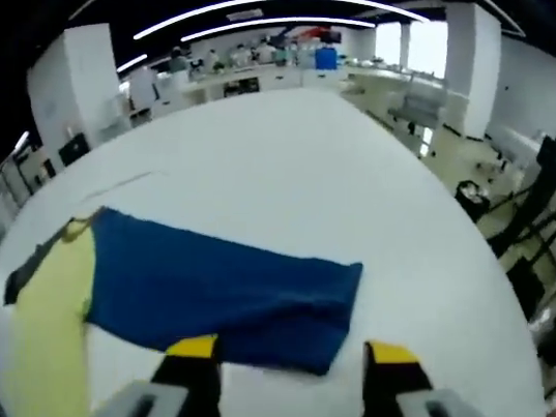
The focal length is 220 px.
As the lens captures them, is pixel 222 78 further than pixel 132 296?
Yes

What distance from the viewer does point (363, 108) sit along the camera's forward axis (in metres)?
3.032

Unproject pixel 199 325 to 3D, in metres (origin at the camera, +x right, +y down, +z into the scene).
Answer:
(-0.062, 0.087, 0.142)

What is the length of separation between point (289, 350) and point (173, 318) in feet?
0.323

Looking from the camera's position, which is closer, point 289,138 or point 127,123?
point 289,138

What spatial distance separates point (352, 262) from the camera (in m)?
0.174

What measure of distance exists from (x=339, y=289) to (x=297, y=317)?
1.52 inches

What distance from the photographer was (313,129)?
418mm

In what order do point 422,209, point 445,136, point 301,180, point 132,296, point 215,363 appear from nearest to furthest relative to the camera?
point 215,363 < point 132,296 < point 422,209 < point 301,180 < point 445,136

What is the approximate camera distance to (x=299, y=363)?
0.110 meters

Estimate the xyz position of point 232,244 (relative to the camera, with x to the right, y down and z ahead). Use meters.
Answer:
(-0.044, 0.034, 0.206)

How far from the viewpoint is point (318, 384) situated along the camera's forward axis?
10.0cm

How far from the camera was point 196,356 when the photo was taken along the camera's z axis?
0.075 meters

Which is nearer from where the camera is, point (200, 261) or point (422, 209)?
point (200, 261)

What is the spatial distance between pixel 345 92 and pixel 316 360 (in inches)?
170.77

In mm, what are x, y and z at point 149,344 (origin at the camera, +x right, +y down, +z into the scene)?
(-108, 105, 130)

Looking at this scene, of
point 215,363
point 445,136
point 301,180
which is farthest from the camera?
point 445,136

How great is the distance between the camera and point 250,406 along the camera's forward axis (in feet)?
0.296

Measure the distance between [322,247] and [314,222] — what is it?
33 millimetres

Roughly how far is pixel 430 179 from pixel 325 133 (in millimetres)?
210

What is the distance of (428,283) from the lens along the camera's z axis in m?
0.146

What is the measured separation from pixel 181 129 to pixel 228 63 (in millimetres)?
4905

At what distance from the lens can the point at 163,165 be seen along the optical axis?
386 millimetres
